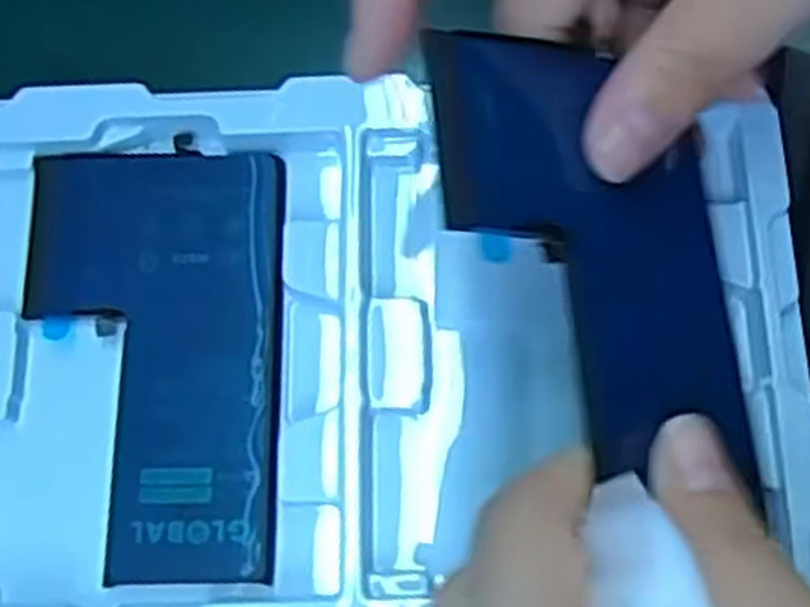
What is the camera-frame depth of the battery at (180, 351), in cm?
26.5
